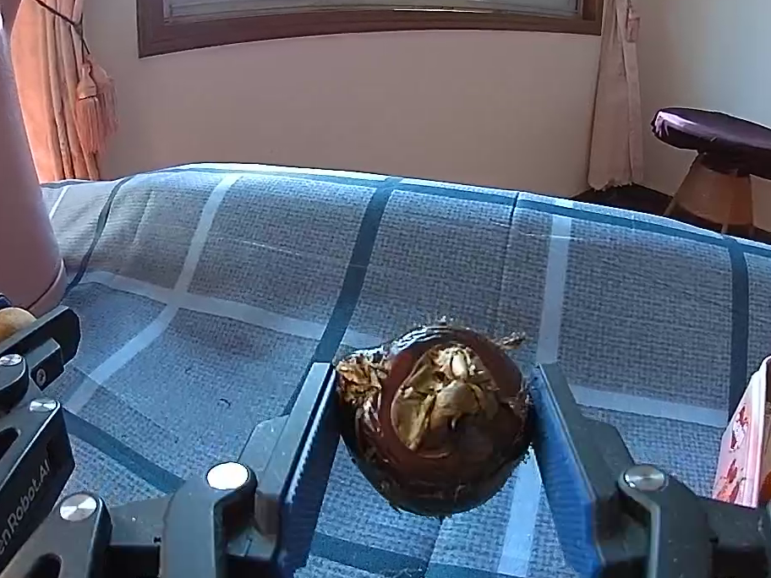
Along the image's horizontal, which way should someone push the dark fruit at (432, 410) to move it toward the small tan fruit at (4, 323), left or right? -> left
In this photo, which way should my eyes move to go from the small tan fruit at (4, 323) to the dark fruit at (432, 410), left or right? -> right
